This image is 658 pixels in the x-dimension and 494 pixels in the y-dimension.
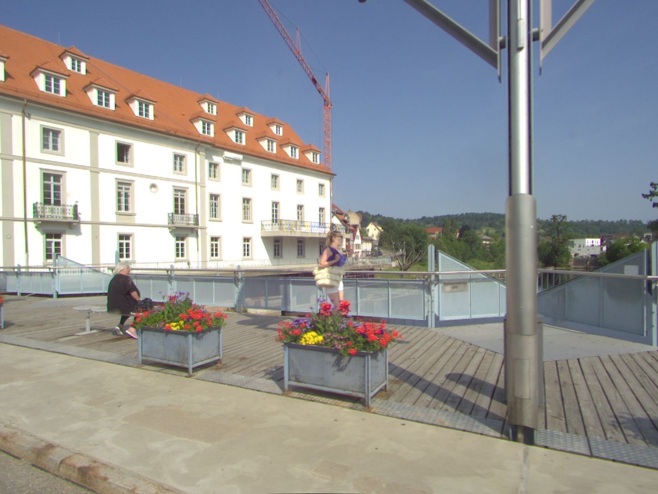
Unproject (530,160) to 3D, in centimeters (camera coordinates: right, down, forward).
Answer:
(145, -60, 297)

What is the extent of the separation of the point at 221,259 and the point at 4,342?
1164 inches

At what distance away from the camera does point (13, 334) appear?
710 cm

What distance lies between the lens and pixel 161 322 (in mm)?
4929

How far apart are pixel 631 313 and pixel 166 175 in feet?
102

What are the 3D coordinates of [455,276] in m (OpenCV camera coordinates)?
(2.34, 0.54, 7.60)

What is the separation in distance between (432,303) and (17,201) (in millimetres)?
26352

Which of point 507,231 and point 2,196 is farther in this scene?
point 2,196

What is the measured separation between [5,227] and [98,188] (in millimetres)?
5861

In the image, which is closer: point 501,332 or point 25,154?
point 501,332

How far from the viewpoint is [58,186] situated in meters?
29.4

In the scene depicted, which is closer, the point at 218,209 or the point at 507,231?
the point at 507,231

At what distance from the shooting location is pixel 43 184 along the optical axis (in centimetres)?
2467

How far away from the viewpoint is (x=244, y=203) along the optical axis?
38354 mm

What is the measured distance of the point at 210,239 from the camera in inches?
1373

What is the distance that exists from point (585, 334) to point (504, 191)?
5194mm

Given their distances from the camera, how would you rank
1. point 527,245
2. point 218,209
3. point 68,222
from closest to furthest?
point 527,245
point 68,222
point 218,209

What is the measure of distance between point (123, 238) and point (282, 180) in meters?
16.7

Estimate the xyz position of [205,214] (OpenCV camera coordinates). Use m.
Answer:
(-10.53, -2.62, 34.00)

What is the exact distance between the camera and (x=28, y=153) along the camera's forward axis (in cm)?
2409

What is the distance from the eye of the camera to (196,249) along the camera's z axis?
33295 mm

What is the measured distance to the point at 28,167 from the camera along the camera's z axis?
24.1 meters

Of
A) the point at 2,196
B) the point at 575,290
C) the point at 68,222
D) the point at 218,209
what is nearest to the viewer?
the point at 575,290
